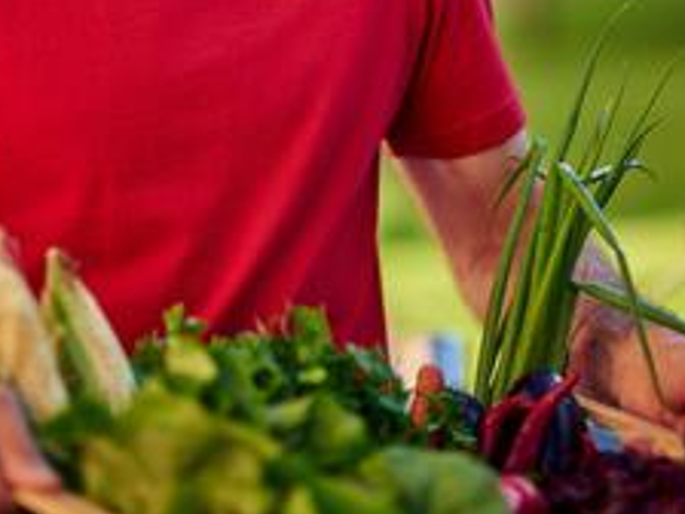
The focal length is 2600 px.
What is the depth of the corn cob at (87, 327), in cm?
207.6
